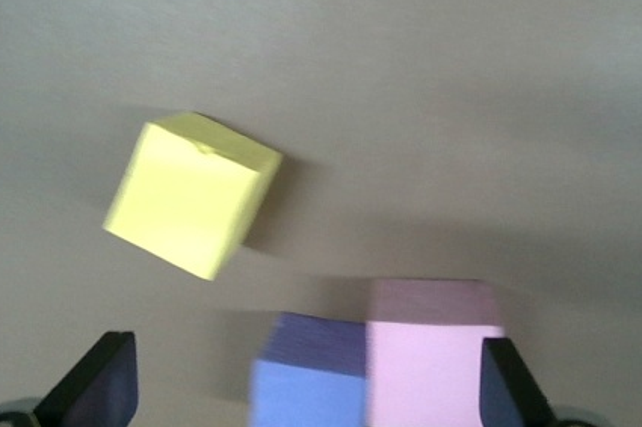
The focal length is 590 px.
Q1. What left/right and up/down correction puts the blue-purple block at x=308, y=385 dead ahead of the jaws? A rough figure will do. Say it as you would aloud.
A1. left: nine millimetres; down: seventy-five millimetres

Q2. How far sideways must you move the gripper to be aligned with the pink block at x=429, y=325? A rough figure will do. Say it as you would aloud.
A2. right: fifty-two millimetres

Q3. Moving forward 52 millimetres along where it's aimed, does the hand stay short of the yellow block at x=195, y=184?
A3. yes

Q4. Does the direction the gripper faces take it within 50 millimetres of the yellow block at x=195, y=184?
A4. no

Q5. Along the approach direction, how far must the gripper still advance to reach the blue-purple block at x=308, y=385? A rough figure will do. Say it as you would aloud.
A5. one hundred thirty-five millimetres

